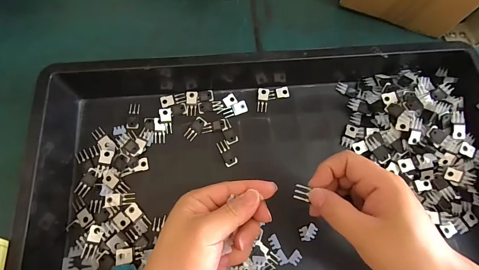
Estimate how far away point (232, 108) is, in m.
0.385
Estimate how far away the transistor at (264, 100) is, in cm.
39.4
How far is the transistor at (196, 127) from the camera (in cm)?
37.7
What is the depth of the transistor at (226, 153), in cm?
36.8
